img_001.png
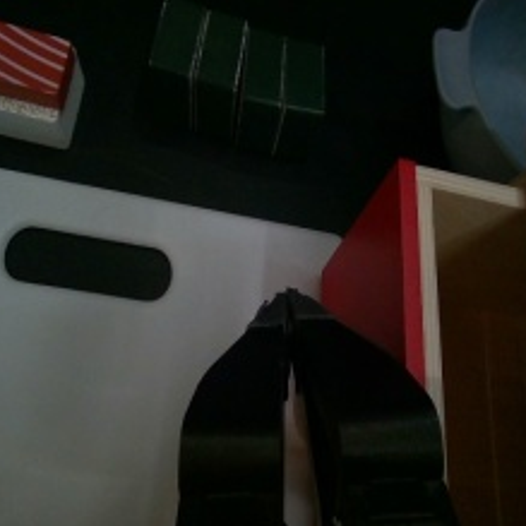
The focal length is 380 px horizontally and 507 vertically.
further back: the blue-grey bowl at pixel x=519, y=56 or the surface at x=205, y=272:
the blue-grey bowl at pixel x=519, y=56
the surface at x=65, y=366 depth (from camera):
7.3 inches
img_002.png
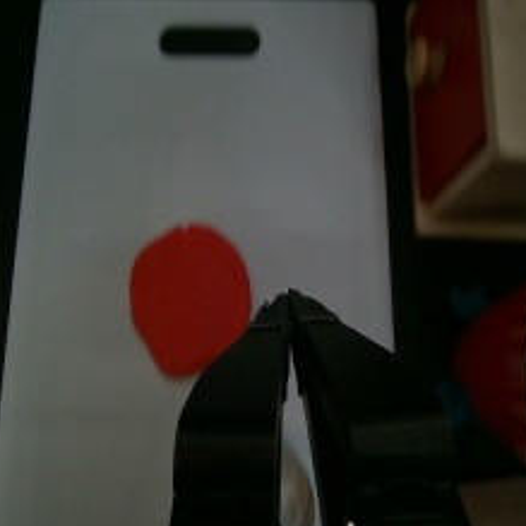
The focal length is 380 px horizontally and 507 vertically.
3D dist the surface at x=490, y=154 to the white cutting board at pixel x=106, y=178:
10.2 inches
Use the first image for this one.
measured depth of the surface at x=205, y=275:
8.1 inches
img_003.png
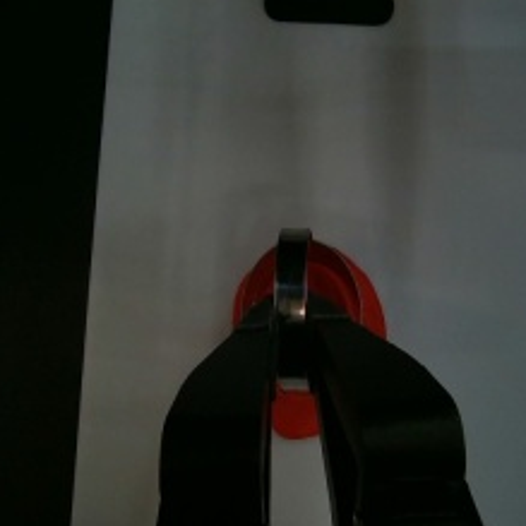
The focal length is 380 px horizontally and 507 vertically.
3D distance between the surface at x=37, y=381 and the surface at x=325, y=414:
7.6 inches
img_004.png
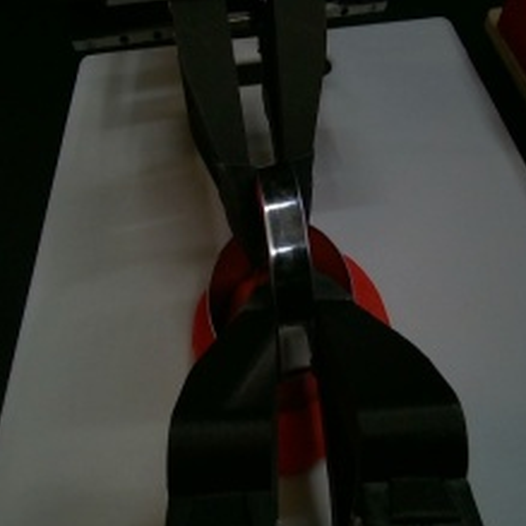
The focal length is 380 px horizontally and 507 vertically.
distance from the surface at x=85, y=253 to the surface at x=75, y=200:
1.2 inches
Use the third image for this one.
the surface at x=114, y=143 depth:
9.5 inches
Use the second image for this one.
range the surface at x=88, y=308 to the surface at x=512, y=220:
12.4 inches
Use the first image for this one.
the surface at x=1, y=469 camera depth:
6.7 inches
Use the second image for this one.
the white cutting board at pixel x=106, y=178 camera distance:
11.3 inches
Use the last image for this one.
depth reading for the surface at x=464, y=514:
2.6 inches
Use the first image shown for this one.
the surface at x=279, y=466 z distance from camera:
2.8 inches
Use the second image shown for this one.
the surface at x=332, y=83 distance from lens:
11.9 inches
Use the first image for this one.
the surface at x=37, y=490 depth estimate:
6.7 inches
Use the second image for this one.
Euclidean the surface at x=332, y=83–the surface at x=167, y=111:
5.2 inches
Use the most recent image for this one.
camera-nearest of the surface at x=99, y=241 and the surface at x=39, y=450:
the surface at x=39, y=450
